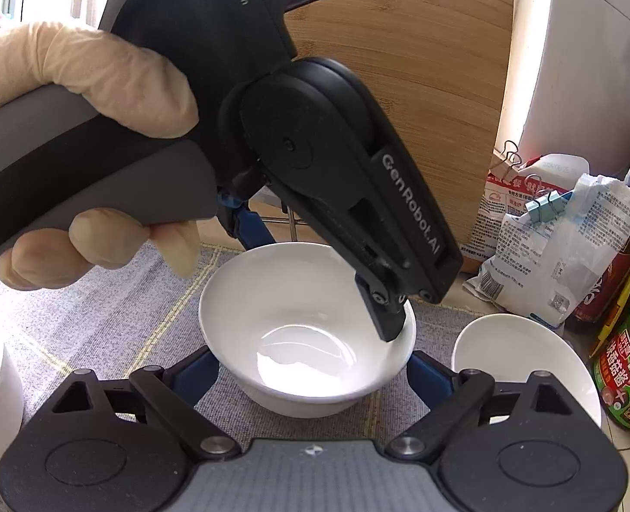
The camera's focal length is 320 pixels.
What distance separates pixel <410, 416> from the camera? A rough figure will do.
17 cm
camera to pixel <252, 477> distance pls
A rough figure will do.
4 cm
Which of pixel <101, 356> or pixel <411, 57> is the shorter distance from the camera?
Pixel <101, 356>
Give the depth of pixel <173, 120> relative to the camera. A rough figure will do.
7 cm
Next: pixel <234, 100> or pixel <513, 420>, which is closer to the camera?
Pixel <513, 420>
